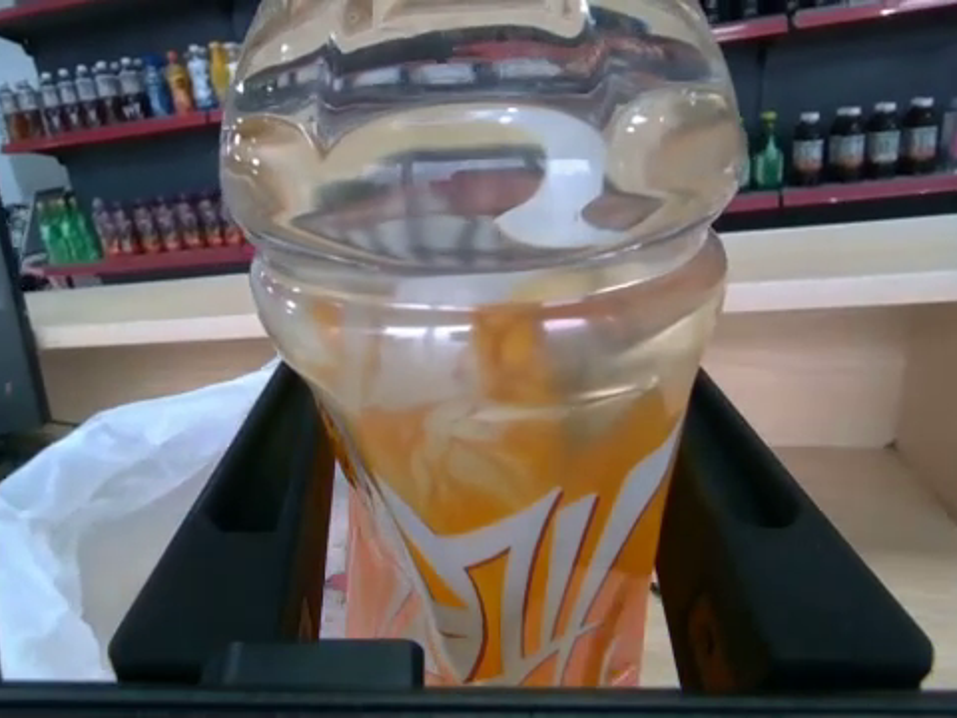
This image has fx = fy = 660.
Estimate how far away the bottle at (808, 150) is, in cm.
162.3
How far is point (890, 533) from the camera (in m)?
0.43
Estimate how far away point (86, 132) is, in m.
1.85
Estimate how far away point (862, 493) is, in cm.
47.1
